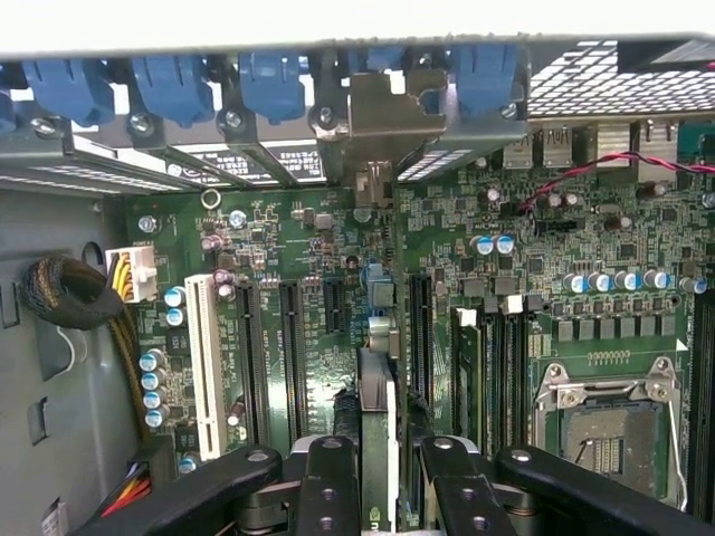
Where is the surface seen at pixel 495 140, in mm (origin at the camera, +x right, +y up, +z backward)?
(32, 31, -101)

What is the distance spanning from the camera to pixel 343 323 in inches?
8.30

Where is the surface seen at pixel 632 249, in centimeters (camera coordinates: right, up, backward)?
(13.6, 1.2, -21.4)

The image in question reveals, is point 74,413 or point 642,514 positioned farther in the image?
point 74,413

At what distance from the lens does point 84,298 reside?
159mm

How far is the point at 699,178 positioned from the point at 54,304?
0.924ft

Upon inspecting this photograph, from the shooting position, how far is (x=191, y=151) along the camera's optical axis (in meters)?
0.109

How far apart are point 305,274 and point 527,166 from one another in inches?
4.39

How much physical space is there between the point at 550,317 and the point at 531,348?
0.059 ft

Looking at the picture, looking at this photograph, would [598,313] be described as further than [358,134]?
Yes

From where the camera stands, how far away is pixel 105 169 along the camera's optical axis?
12.1cm

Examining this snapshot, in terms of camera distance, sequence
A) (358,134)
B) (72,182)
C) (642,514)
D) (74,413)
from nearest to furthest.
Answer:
1. (642,514)
2. (358,134)
3. (72,182)
4. (74,413)

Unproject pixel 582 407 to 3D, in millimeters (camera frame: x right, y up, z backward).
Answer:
(114, -68, -220)

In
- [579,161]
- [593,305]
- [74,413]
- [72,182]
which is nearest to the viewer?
[72,182]

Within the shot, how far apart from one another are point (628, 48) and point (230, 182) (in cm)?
14.5

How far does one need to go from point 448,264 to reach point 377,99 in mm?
126

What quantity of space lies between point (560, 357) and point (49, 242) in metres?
0.229

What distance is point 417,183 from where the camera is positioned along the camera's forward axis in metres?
0.207

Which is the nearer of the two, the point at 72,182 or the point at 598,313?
the point at 72,182

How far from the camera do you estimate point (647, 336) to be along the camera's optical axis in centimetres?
21.8

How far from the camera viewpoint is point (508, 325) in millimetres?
213

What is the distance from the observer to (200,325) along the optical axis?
19.9 centimetres

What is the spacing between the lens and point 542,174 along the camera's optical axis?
0.206 meters
